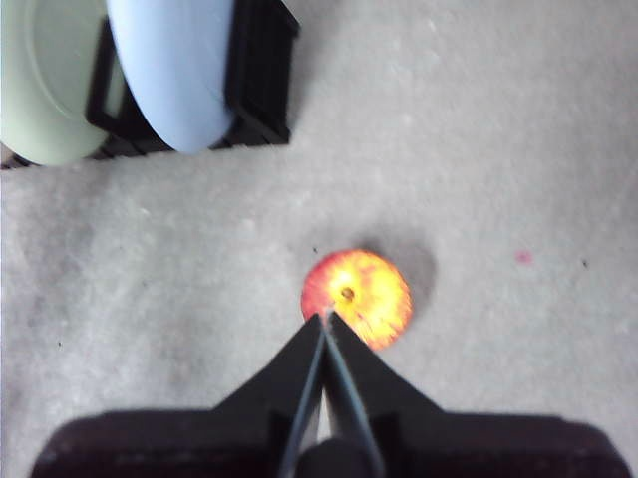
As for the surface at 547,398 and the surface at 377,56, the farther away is the surface at 377,56.
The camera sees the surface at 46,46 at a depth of 355 millimetres.
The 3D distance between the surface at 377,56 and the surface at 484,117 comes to 110 millimetres.
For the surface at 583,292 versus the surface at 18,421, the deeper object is the surface at 18,421.
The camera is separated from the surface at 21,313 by 504 millimetres.
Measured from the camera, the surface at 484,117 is 347 millimetres away.
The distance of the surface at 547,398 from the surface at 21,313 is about 529 millimetres.
